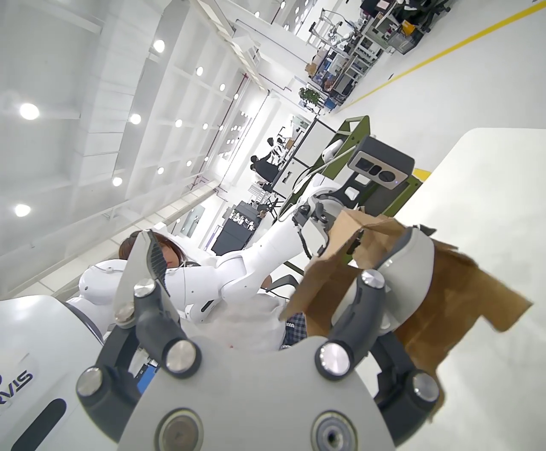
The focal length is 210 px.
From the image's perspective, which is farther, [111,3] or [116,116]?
[116,116]

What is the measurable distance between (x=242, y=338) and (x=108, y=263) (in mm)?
497

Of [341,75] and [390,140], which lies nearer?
[390,140]

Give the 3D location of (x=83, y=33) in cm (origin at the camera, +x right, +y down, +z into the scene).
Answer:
(-259.1, -262.8, 259.5)

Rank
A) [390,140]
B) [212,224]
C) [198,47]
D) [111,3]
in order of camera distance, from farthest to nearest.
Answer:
[212,224] → [198,47] → [111,3] → [390,140]

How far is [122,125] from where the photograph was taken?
12.285ft

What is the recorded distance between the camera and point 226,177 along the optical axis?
6.382 m

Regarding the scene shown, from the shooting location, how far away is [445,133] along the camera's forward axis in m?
1.257

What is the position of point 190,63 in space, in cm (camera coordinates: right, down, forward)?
(-159.9, -330.2, 425.6)

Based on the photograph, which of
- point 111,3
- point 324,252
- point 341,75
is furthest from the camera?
point 341,75

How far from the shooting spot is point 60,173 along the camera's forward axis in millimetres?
3331

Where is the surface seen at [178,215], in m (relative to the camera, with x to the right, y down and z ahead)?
(-2.496, -0.024, 5.874)

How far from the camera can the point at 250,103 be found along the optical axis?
594.7 cm

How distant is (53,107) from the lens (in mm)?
2787

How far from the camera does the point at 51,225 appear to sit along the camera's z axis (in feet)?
11.554

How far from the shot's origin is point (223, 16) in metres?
3.631

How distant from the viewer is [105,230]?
15.223 feet

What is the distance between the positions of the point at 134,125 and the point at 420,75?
469.4cm

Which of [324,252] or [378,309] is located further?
[324,252]

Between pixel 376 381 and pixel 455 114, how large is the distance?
1.706 meters

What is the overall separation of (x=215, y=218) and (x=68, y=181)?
3.375 meters

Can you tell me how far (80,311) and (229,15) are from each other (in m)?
5.648

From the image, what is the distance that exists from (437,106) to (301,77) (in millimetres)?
3527
